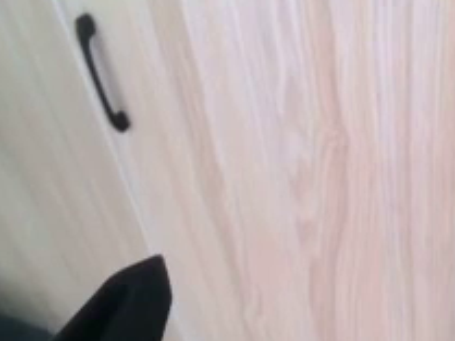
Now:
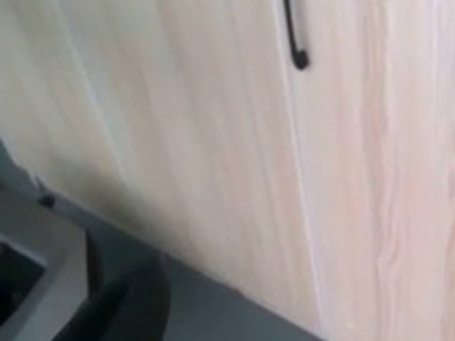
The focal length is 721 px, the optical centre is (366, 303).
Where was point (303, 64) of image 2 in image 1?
[124, 125]
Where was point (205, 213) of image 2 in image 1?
[60, 283]
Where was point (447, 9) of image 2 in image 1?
[257, 59]
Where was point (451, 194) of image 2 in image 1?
[302, 241]
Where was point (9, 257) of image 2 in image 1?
out of view
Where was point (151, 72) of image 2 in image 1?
out of view
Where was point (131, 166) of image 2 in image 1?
out of view
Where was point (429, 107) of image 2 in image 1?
[262, 158]
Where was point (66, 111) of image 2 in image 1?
out of view
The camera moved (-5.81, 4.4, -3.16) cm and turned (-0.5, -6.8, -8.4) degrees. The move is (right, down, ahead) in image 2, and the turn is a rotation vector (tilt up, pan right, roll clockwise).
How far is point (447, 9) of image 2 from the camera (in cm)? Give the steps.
Match in image 1: (257, 59)
Lens distortion: small
Corrected for the turn = (257, 59) rotated by (0.5, 6.8, 8.4) degrees = (380, 47)
Disparity in x = 380 − 447 = -67 px
Pixels from centre = 380 − 366 = 14 px
Depth = (focal length × move right − pixels from centre × move ahead) / disparity = (721 × (-5.81) − 14 × (-3.16)) / (-67) = (-4189.01 − (-44.24)) / (-67) = -4144.77 / (-67) = 61.9 cm
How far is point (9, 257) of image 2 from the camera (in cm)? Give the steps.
Match in image 1: out of view, so can't triangulate
Depth ≈ 104.1 cm
